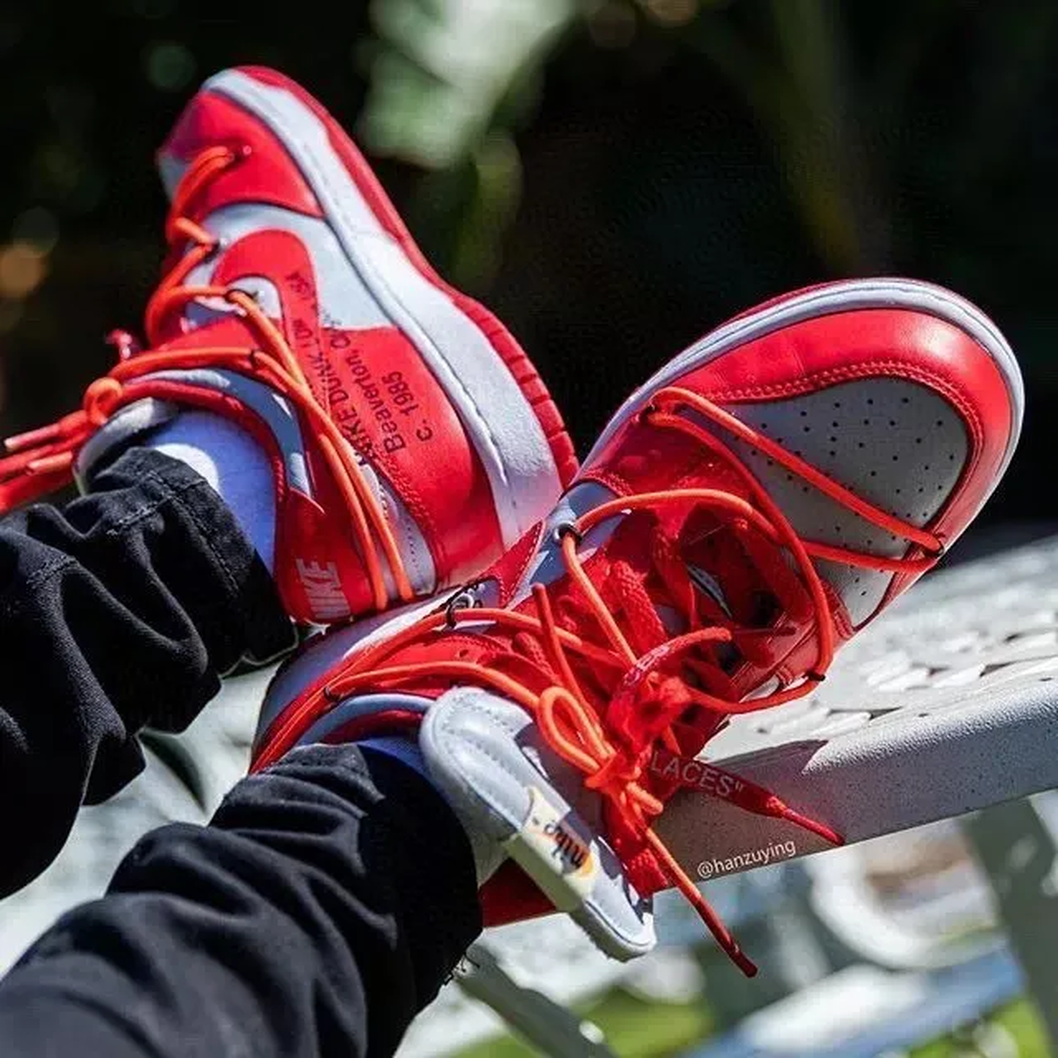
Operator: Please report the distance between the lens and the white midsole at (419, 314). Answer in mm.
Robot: The camera is 1120mm from the white midsole at (419, 314).
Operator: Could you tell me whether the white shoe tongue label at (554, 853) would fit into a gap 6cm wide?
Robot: Yes.
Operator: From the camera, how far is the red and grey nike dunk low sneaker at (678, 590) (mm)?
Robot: 985mm.
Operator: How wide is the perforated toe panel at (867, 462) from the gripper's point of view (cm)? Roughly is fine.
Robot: Somewhere near 9cm.
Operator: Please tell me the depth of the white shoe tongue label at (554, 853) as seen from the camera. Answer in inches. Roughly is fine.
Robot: Around 35in.
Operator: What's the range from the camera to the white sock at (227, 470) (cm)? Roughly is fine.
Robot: About 107cm from the camera.
